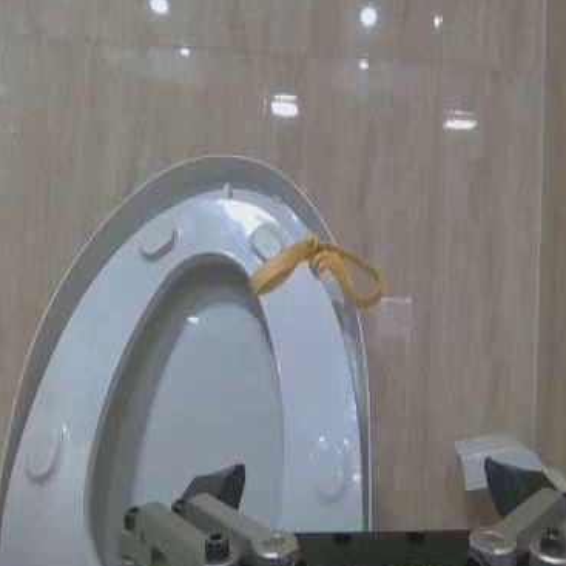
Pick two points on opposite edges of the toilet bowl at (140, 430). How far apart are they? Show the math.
True span ~ 37.8 cm
Opposite edges: (16, 403), (369, 480)
Span in the image = sqrt((369 - 16)**2 + (480 - 403)**2) = 361 px
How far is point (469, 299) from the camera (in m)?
0.677
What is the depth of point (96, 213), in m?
0.723
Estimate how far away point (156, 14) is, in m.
0.754
